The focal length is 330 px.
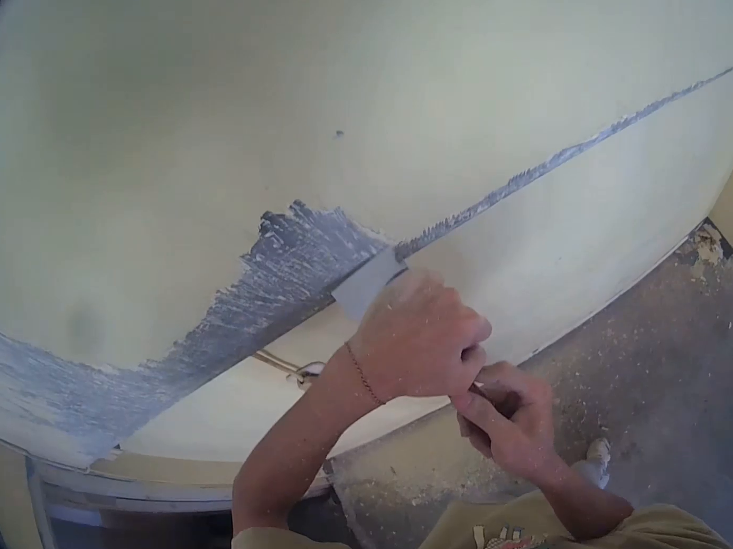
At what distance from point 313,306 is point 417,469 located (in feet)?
4.479

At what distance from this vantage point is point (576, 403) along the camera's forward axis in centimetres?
108.1

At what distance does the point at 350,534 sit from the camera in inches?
52.19

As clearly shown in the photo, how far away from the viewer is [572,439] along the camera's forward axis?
104.5 centimetres

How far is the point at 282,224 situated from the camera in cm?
20.5

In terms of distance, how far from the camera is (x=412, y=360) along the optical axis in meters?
0.212

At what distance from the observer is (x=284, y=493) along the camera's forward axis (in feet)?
0.833

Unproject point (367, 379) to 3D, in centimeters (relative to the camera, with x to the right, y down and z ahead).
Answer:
(-0.1, 7.3, 21.9)

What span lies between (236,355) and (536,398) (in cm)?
28.2

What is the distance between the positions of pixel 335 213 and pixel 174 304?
15.3 cm

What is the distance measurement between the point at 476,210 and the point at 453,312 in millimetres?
96

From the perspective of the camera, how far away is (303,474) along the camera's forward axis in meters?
0.253

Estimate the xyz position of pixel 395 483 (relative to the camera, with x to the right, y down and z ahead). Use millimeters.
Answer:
(102, 1011, 1334)

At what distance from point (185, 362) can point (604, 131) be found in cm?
46.6

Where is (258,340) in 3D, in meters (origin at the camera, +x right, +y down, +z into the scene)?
(-0.105, 0.063, 0.298)

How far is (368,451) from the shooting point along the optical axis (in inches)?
55.90

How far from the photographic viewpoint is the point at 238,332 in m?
0.277
